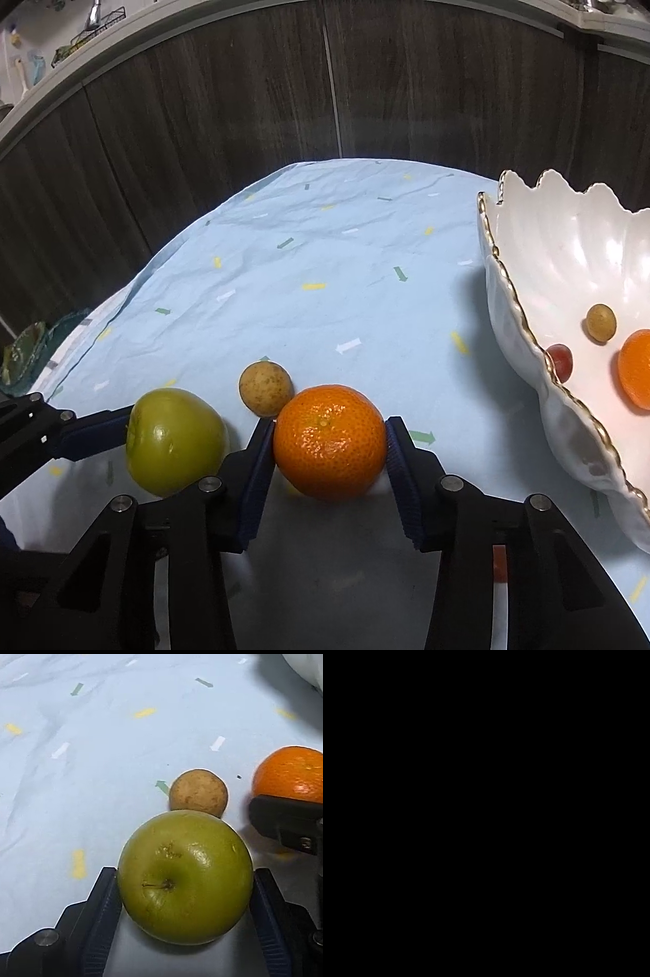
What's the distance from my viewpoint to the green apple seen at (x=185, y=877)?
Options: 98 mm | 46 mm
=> 98 mm
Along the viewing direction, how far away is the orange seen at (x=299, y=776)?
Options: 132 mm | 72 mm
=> 132 mm
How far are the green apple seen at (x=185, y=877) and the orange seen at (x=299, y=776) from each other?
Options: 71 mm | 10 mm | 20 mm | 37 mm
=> 71 mm
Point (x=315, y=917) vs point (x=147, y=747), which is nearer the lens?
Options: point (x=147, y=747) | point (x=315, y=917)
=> point (x=315, y=917)
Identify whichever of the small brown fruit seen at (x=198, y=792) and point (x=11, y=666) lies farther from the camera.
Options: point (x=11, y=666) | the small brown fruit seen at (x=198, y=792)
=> point (x=11, y=666)
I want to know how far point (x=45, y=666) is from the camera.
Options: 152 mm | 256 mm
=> 256 mm
